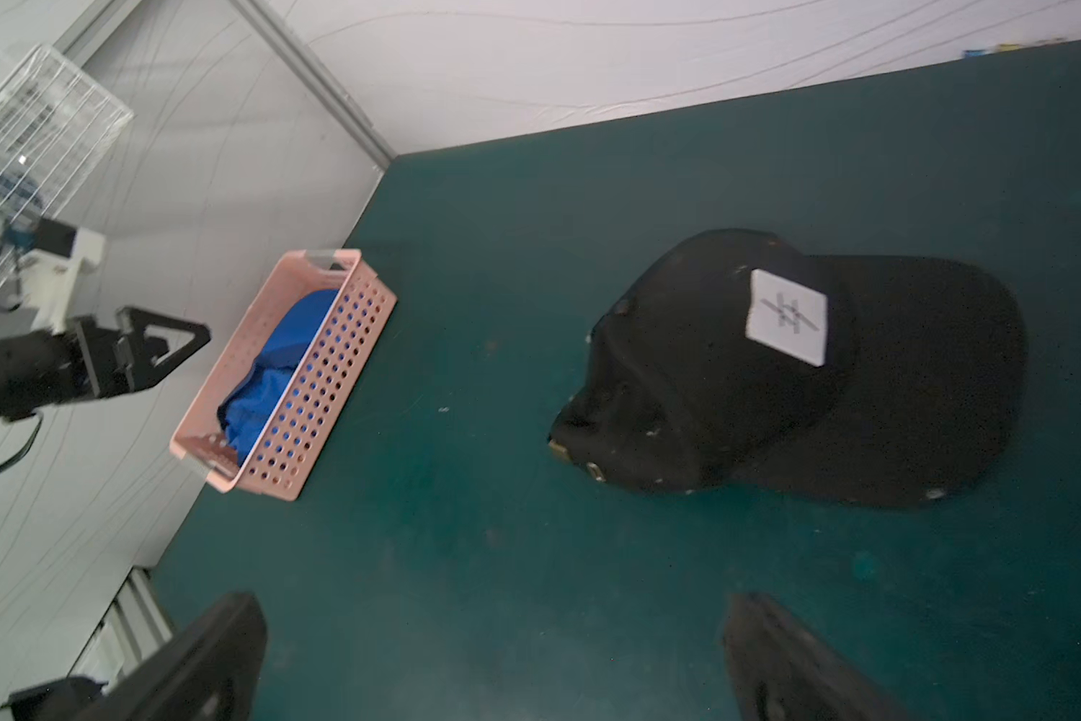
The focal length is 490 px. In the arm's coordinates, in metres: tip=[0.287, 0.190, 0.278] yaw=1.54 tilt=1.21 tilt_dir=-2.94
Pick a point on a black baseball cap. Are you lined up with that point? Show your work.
Black baseball cap: at (788, 373)
Where the gripper would land, going straight down: (733, 718)
Error right in the image ≈ 0.085 m
Error up in the image ≈ 0.151 m
Image right, in the arm's axes = (cos(yaw), sin(yaw)) = (cos(1.54), sin(1.54)) = (0.031, 1.000)
Image up, in the arm's axes = (-sin(yaw), cos(yaw)) = (-1.000, 0.031)
Move = error right * image right + error up * image up = 0.085 * (0.031, 1.000) + 0.151 * (-1.000, 0.031) = (-0.148, 0.090) m
Goal = tip + move = (0.287, 0.190) + (-0.148, 0.090) = (0.139, 0.280) m
Length of the move = sqrt((-0.148)^2 + 0.090^2) = 0.173 m
Lined up (within 0.02 m)? 0.173 >= 0.02, so no
